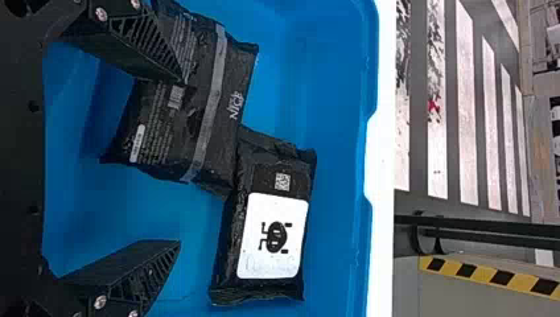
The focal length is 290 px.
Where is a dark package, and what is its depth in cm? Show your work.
Location: (259, 256)
Edge pixels: (255, 298), (284, 141)
Span in the image = sqrt((284 - 255)**2 + (298 - 141)**2) = 160 px
Real span ~ 13.2 cm
Distance from the camera = focal length * real span / span in the image = 290 * 13.2 / 160 = 23.9 cm
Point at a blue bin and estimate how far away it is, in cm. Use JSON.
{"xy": [114, 208], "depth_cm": 18.2}
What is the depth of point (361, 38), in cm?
28.2
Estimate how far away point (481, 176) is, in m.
3.26
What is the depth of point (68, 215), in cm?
16.6
